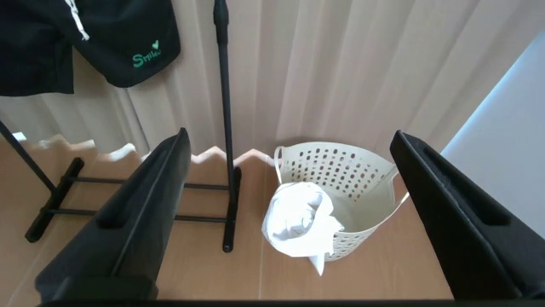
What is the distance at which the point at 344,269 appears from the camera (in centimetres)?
106.3

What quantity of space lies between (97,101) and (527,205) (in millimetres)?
1650

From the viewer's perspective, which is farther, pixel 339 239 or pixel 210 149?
pixel 210 149

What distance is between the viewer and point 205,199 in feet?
4.060

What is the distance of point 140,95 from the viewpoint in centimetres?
110.3

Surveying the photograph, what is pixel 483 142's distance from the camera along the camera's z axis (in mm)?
1111

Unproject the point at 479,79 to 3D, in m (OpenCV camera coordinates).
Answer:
(0.793, -0.274, 1.038)

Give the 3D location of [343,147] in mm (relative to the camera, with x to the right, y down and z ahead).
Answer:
(287, -20, 1084)

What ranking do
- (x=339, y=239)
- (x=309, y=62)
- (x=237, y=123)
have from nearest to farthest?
(x=339, y=239) → (x=309, y=62) → (x=237, y=123)

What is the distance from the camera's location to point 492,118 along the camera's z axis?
1.070 meters

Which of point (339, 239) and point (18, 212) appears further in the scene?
point (18, 212)

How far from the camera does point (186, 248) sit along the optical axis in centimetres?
107.9

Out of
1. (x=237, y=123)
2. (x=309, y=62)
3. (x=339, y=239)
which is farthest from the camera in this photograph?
(x=237, y=123)

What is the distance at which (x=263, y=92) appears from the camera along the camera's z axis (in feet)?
3.676

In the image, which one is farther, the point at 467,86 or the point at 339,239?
the point at 467,86

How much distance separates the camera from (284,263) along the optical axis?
106.5 cm

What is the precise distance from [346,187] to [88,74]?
1141 mm

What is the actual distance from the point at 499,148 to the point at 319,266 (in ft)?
2.673

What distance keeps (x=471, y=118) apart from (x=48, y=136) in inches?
77.07

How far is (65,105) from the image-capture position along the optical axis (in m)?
1.181

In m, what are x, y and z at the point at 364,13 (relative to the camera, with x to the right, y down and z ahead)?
(0.296, -0.435, 0.860)

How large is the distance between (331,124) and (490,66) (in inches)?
24.00

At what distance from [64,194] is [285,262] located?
997 mm
